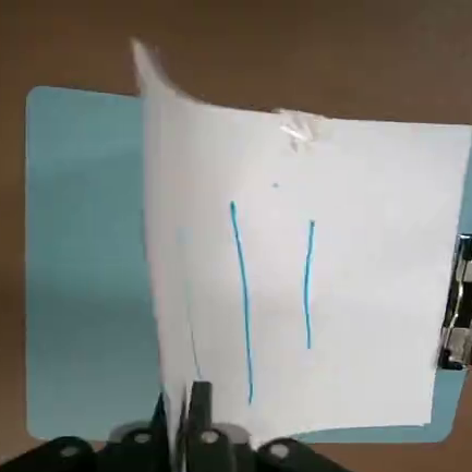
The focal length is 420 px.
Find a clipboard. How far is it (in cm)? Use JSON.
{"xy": [85, 274], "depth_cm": 26.1}
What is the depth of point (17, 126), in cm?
23.6
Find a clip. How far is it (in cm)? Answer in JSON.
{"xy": [469, 300], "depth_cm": 29.5}
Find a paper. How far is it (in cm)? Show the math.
Position in the image: (319, 274)
Opposite edges: (250, 433), (299, 113)
Apparent size = √((299 - 250)² + (433 - 113)²) = 324 px
Real size ≈ 21.6 cm
Depth = focal length · real size / apparent size = 420 · 21.6 / 324 = 28.0 cm
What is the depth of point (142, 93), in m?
0.240
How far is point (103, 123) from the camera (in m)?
0.241
